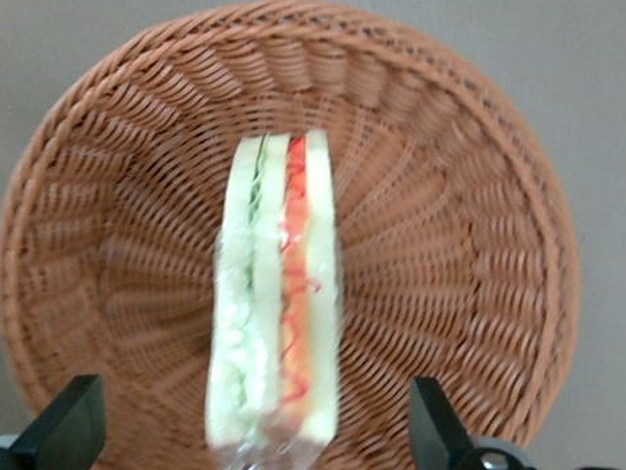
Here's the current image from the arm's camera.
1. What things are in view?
A wrapped sandwich in a round woven basket on a grey surface, with two dark gripper fingers at the bottom edge.
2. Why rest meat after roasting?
Resting lets the juices settle so the meat stays moist when cut.
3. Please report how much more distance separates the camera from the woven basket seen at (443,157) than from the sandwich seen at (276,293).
~6.5 centimeters
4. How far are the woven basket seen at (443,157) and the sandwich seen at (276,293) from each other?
~12.6 centimeters
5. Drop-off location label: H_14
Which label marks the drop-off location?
The drop-off location is labelled H_14.
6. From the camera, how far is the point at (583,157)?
~30.0 centimeters
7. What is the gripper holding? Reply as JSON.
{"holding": null}
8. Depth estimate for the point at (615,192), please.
~30.4 centimeters
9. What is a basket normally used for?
Holding or carrying items
